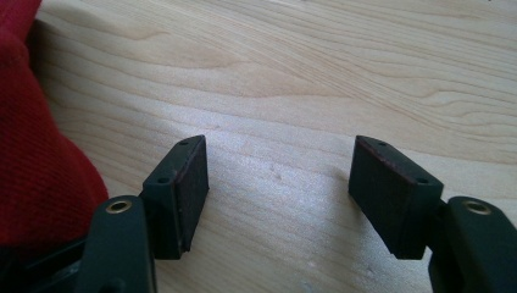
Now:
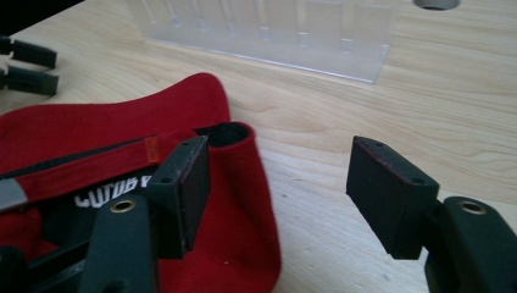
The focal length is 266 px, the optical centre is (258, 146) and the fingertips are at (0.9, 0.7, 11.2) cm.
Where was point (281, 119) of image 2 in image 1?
[170, 49]
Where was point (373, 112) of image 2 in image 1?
[303, 39]
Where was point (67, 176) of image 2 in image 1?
out of view
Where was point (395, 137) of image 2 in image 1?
[331, 73]
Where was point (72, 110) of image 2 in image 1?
out of view
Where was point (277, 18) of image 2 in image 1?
out of view
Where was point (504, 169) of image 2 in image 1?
[463, 113]
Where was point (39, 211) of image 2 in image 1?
out of view
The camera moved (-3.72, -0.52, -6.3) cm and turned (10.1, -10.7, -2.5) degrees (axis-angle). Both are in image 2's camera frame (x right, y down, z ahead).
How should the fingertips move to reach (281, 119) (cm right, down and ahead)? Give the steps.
Match in image 1: (170, 49)
Lens distortion: small
Without the rotation = (170, 49) rotated by (-10.1, 10.7, 2.5) degrees = (228, 100)
Disparity in x = 228 - 281 = -53 px
Pixels from centre = 228 - 258 = -30 px
Depth = (focal length * move right - pixels from centre * move ahead) / disparity = (266 * (-3.72) - (-30) * (-6.3)) / (-53) = (-989.52 - 189) / (-53) = -1178.52 / (-53) = 22.2 cm
Right of the camera = (x - centre x) * depth / focal length = (281 - 258) * 22.2 / 266 = 1.9 cm
Down from the camera = (y - centre y) * depth / focal length = (119 - 146) * 22.2 / 266 = -2.3 cm
Offset = (right, down, depth) - fingertips = (1.9, -2.3, 22.2) - (0.9, 0.7, 11.2) = (1.0, -3.0, 11.0) cm
If I closed now, would that point be between the fingertips? no
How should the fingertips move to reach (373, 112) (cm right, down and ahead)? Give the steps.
Match in image 1: (303, 39)
Lens distortion: small
Without the rotation = (303, 39) rotated by (-10.1, 10.7, 2.5) degrees = (356, 90)
Disparity in y = 90 - 112 = -22 px
Pixels from centre = 90 - 146 = -56 px
Depth = (focal length * move down - pixels from centre * move ahead) / disparity = (266 * (-0.52) - (-56) * (-6.3)) / (-22) = (-138.32 - 352.8) / (-22) = -491.12 / (-22) = 22.3 cm
Right of the camera ~ 9.8 cm
Down from the camera ~ -2.8 cm
Offset = (right, down, depth) - fingertips = (9.8, -2.8, 22.3) - (0.9, 0.7, 11.2) = (8.9, -3.5, 11.1) cm
If I closed now, would that point be between the fingertips? no
